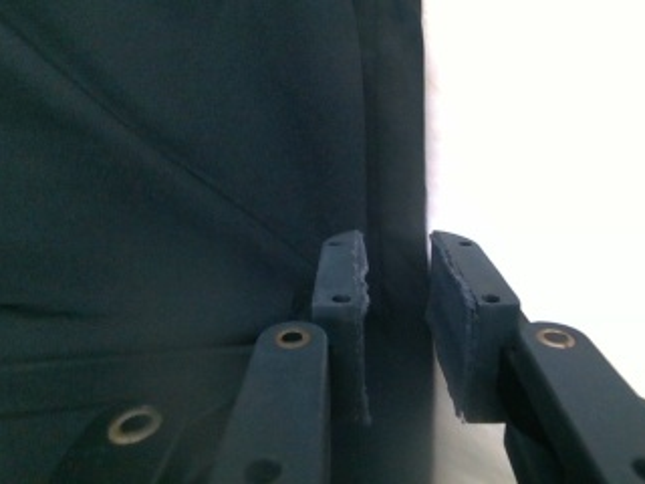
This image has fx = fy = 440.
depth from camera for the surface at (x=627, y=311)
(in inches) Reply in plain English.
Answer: Close to 4.5 inches.
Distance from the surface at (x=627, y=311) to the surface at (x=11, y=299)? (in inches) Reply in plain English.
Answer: Around 7.1 inches.
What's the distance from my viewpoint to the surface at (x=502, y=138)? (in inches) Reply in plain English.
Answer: Maybe 5.4 inches.
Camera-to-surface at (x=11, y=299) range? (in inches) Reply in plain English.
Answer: That's 5.5 inches.
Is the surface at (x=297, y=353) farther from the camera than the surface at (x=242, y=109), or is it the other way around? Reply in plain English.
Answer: The surface at (x=242, y=109) lies farther out.
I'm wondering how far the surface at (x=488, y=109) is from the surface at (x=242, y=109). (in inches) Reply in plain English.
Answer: Somewhere around 3.3 inches.
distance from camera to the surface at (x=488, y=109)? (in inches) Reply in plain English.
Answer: It's 5.6 inches away.
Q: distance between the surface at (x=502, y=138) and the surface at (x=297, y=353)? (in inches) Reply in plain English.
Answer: About 4.2 inches apart.
